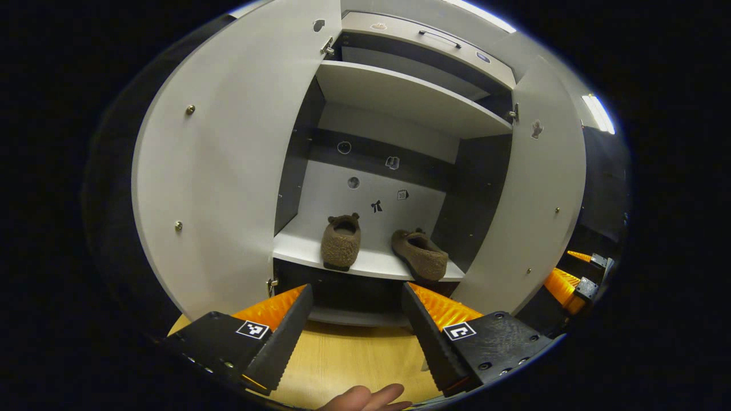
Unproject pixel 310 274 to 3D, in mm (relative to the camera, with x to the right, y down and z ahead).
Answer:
(-186, 256, 564)

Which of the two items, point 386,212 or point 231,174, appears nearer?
point 231,174

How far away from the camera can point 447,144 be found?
1.954 ft

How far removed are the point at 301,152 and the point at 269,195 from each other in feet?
0.751

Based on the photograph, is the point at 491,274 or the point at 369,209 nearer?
the point at 491,274

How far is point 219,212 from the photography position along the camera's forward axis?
0.452 feet

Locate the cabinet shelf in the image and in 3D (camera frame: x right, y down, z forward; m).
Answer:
(371,264), at (0.015, 0.148, 0.404)

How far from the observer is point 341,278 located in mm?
584

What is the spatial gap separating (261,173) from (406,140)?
0.505 m

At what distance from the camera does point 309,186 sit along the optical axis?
0.581 m

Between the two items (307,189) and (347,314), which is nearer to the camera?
(347,314)

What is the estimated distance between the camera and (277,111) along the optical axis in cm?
19.8

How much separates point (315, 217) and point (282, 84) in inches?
19.55

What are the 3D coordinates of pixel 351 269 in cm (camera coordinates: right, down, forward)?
(-2.8, 14.8, 36.3)

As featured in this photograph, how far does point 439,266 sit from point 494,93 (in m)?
0.636

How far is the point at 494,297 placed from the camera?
0.909 ft

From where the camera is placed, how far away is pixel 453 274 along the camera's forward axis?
0.410m

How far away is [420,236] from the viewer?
434 mm
